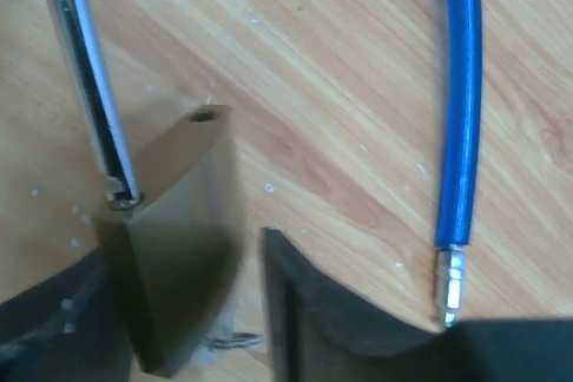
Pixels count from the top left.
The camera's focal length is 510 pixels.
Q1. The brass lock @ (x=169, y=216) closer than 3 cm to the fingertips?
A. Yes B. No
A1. B

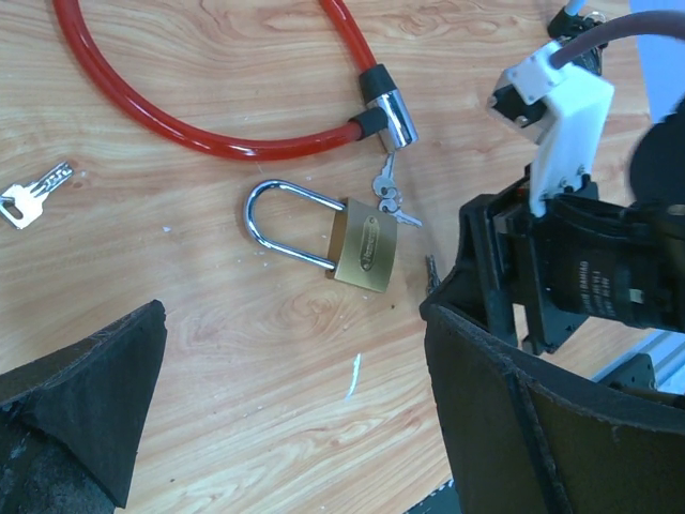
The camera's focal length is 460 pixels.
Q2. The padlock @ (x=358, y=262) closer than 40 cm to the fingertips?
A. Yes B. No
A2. A

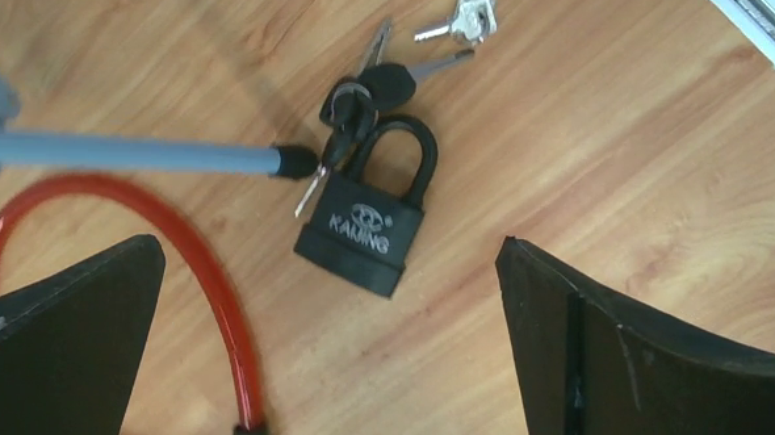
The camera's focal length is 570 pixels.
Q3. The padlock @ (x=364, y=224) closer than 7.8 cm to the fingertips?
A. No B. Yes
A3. A

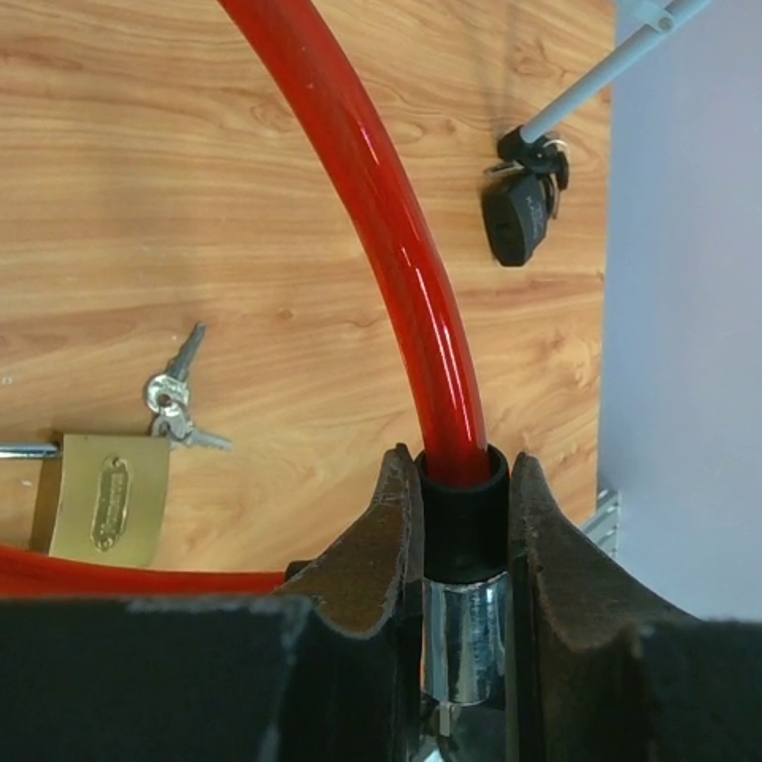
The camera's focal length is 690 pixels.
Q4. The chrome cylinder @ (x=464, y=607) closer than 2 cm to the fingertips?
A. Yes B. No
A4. B

